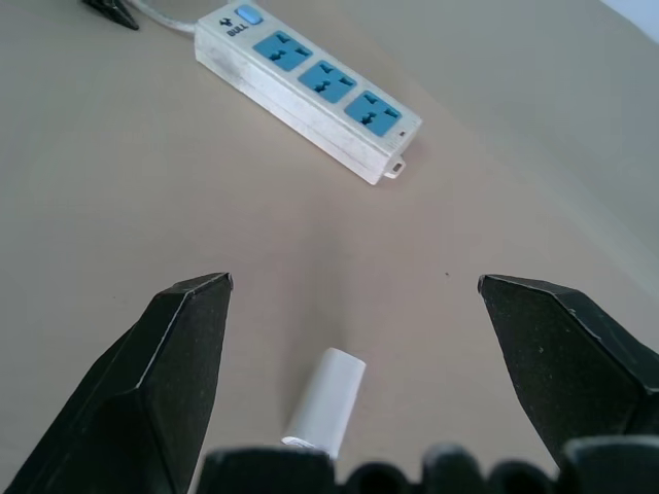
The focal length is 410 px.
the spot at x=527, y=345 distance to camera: 8.1 cm
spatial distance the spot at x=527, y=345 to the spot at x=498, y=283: 1.7 cm
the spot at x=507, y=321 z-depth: 9.1 cm
